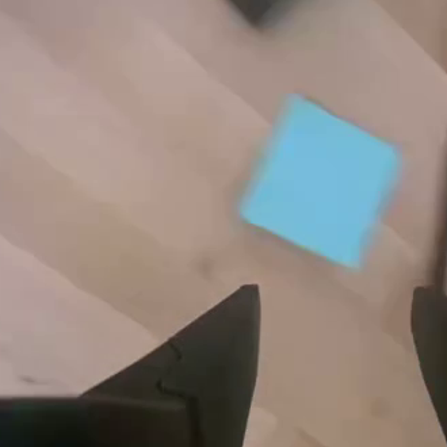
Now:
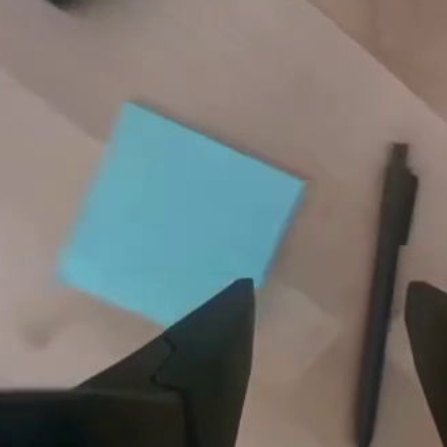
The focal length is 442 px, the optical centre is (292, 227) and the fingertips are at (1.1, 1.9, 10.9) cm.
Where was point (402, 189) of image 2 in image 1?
out of view
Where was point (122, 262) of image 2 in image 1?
[285, 205]
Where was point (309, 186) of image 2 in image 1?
[402, 156]
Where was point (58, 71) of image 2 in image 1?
[247, 71]
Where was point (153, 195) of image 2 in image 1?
[309, 160]
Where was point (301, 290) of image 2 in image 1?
[392, 227]
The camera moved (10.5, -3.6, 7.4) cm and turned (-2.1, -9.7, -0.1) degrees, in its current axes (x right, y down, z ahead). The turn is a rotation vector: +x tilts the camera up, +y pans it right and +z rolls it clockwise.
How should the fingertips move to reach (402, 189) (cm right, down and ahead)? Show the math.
Match in image 1: out of view, so can't triangulate
Depth by eye ≈ 17.6 cm
Right of the camera = (x - centre x) × depth / focal length = (402 - 292) × 17.6 / 442 = 4.4 cm
Down from the camera = (y - centre y) × depth / focal length = (189 - 227) × 17.6 / 442 = -1.5 cm
From the fingertips = (right, down, depth) - fingertips = (4.4, -1.5, 17.6) - (1.1, 1.9, 10.9) = (3.3, -3.4, 6.7) cm
Between the fingers? no
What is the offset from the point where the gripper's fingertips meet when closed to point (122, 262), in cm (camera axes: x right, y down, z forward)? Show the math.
Match in image 1: (285, 205)
Lens distortion: small
With the camera's turn undone = (285, 205) rotated by (2.1, 9.7, 0.1) degrees = (361, 188)
Disparity in x = 361 - 122 = 239 px
Pixels from centre = 361 - 292 = 69 px
Depth = (focal length × move right - pixels from centre × move ahead) / disparity = (442 × 10.5 - 69 × 7.4) / 239 = (4641 - 510.6) / 239 = 4130.4 / 239 = 17.3 cm
Right of the camera = (x - centre x) × depth / focal length = (122 - 292) × 17.3 / 442 = -6.7 cm
Down from the camera = (y - centre y) × depth / focal length = (262 - 227) × 17.3 / 442 = 1.4 cm
From the fingertips = (right, down, depth) - fingertips = (-6.7, 1.4, 17.3) - (1.1, 1.9, 10.9) = (-7.8, -0.5, 6.4) cm
Between the fingers? no
